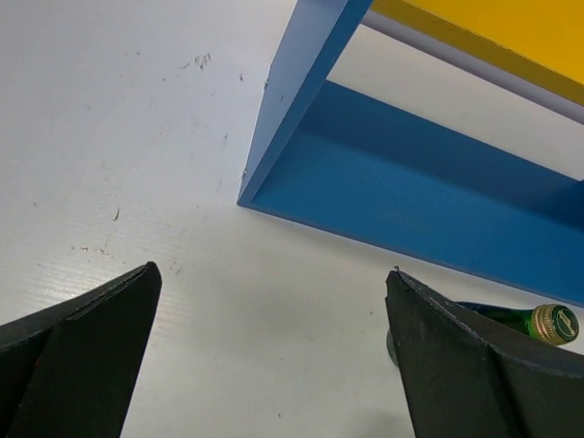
**Which is further off, pixel 363,419 or pixel 498,283?
(A) pixel 498,283
(B) pixel 363,419**
A

**What depth would a depth sensor at the camera report for pixel 334,14?
(A) 192.7 cm
(B) 93.0 cm
(C) 44.9 cm
(D) 21.7 cm**
D

**Could you estimate how much farther pixel 537,238 is from the camera than pixel 56,173?
(A) 17.1 cm
(B) 8.4 cm**
A

